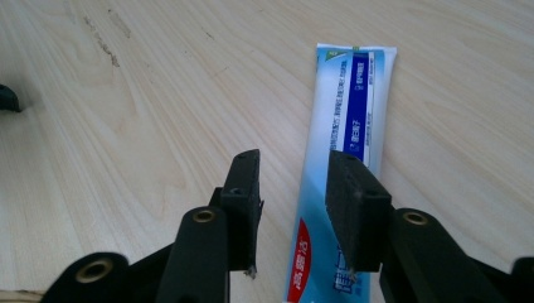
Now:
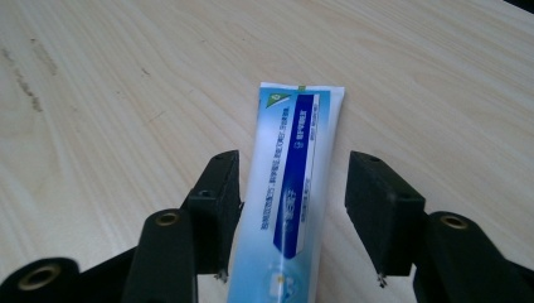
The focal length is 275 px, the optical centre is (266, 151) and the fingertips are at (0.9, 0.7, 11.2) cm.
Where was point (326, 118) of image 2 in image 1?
[382, 69]
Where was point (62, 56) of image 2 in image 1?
[135, 22]
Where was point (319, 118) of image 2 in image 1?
[375, 68]
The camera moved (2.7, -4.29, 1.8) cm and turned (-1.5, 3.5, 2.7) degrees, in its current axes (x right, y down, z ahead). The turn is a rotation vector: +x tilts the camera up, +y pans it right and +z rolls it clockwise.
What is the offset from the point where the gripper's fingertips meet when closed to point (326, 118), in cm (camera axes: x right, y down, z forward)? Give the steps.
Same point in image 1: (382, 69)
Lens distortion: small
With the camera's turn undone = (382, 69) rotated by (1.5, -3.5, -2.7) degrees = (360, 58)
Shift in y = 58 - 118 = -60 px
Pixels from centre = 58 - 151 = -93 px
Depth = (focal length · move down - pixels from centre · move ahead) / shift = (275 · (-4.29) - (-93) · 1.8) / (-60) = (-1179.75 - (-167.4)) / (-60) = -1012.35 / (-60) = 16.9 cm
Right of the camera = (x - centre x) · depth / focal length = (326 - 266) · 16.9 / 275 = 3.7 cm
Down from the camera = (y - centre y) · depth / focal length = (118 - 151) · 16.9 / 275 = -2.0 cm
From the fingertips = (right, down, depth) - fingertips = (3.7, -2.0, 16.9) - (0.9, 0.7, 11.2) = (2.8, -2.7, 5.7) cm
If I closed now, would that point be between the fingertips? no
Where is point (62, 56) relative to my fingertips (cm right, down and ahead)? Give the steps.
Same point in image 1: (135, 22)
Lens distortion: small
With the camera's turn undone = (135, 22) rotated by (1.5, -3.5, -2.7) degrees = (105, 16)
Shift in x = 105 - 62 = 43 px
Pixels from centre = 105 - 266 = -161 px
Depth = (focal length · move right - pixels from centre · move ahead) / shift = (275 · 2.7 - (-161) · 1.8) / 43 = (742.5 - (-289.8)) / 43 = 1032.3 / 43 = 24.0 cm
Right of the camera ≈ -18.0 cm
Down from the camera ≈ -8.4 cm
From the fingertips = (right, down, depth) - fingertips = (-18.0, -8.4, 24.0) - (0.9, 0.7, 11.2) = (-18.9, -9.1, 12.8) cm
If I closed now, would that point be between the fingertips? no
